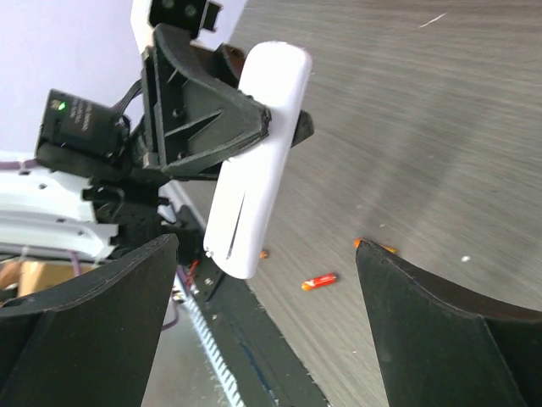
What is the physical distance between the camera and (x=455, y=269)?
268mm

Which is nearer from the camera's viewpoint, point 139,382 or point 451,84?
point 139,382

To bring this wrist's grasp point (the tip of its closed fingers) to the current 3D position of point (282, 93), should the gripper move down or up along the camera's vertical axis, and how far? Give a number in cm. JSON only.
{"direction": "up", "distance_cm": 7.4}

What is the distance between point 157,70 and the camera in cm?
21.3

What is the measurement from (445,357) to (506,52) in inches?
11.88

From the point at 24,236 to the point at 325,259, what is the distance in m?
0.35

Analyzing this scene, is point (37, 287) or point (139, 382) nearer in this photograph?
point (139, 382)

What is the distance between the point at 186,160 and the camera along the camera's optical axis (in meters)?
0.20

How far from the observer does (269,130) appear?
0.581 ft

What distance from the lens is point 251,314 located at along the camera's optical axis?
43.0 cm

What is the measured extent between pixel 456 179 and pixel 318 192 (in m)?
0.15

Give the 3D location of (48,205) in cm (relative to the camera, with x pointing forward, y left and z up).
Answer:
(32.2, 21.9, -0.2)

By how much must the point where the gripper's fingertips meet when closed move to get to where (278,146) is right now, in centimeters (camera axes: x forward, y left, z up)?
(2.9, -0.6, 4.9)

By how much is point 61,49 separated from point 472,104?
25.34 inches

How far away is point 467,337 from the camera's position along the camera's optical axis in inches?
2.59

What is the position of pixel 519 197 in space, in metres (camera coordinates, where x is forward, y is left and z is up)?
(0.246, -0.186, 0.004)

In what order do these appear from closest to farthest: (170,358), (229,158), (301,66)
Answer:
(301,66) → (229,158) → (170,358)

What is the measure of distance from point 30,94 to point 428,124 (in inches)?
25.72

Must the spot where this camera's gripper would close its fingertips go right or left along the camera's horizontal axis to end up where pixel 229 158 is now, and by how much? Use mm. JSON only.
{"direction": "left", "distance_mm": 23}

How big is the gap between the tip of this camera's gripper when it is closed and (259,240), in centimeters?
5.2

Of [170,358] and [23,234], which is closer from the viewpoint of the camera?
[23,234]

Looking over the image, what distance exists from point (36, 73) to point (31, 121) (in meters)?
0.09

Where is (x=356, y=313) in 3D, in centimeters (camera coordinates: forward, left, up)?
(32.4, -8.2, -10.8)

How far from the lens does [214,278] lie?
0.50 meters

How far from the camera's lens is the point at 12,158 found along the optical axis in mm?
309

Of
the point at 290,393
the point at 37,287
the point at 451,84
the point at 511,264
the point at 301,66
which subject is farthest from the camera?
the point at 37,287

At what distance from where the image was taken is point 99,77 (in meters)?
0.63
